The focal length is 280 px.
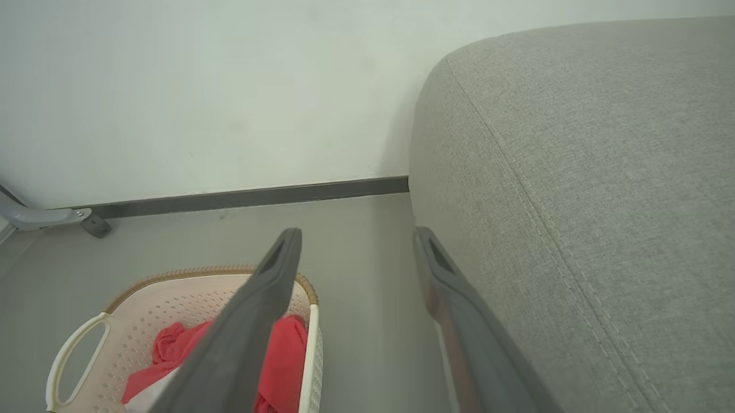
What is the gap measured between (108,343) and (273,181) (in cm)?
40.8

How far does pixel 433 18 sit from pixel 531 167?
0.33 metres

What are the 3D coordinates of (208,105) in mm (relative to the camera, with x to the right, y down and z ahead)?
(-292, -223, 498)

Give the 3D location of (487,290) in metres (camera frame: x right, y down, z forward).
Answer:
(0.079, 0.042, 0.186)

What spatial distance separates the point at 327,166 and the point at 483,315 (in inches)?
22.36

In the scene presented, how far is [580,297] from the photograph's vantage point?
5.24 inches

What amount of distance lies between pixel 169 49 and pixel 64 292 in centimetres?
57.7

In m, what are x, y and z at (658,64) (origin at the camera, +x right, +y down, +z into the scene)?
(0.228, -0.129, 0.204)

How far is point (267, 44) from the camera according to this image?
1.387 ft

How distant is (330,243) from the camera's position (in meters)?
0.59

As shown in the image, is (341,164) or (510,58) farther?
(341,164)

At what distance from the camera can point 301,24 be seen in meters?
0.40

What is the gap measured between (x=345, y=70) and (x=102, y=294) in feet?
2.20

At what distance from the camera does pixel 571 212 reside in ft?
0.51

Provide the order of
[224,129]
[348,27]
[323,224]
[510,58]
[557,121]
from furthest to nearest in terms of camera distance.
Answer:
1. [323,224]
2. [224,129]
3. [348,27]
4. [510,58]
5. [557,121]

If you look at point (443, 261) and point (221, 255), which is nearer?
point (443, 261)

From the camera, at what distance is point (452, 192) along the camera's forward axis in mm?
255

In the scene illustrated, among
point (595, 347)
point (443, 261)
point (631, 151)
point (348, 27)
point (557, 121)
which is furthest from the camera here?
point (348, 27)

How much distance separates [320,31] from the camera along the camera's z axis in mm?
408

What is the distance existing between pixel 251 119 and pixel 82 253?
0.56 meters

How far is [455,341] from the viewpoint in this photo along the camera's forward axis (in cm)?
6.8

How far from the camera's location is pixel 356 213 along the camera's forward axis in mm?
637

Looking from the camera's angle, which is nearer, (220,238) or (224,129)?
(224,129)
